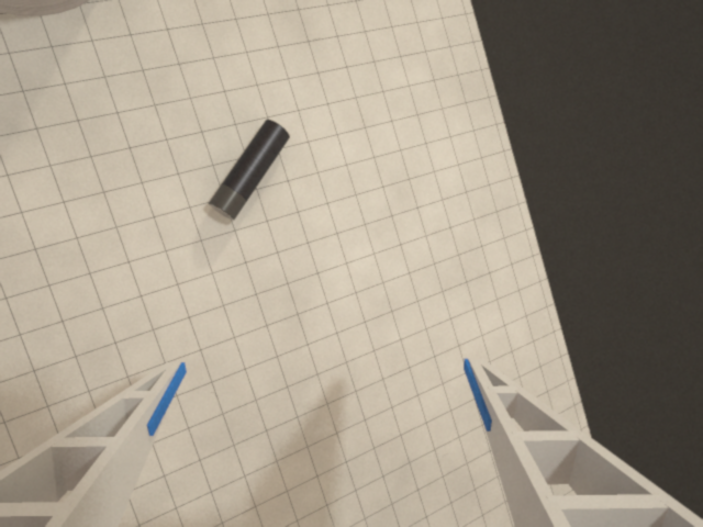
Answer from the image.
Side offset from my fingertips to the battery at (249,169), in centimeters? Left 3.8 cm
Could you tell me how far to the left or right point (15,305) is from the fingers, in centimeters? Left 13.4 cm
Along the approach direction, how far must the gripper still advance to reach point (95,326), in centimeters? 4.8 cm
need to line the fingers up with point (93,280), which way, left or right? Left
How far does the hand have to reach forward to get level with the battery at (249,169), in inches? 3.4 in
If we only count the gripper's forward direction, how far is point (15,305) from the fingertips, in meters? 0.044 m
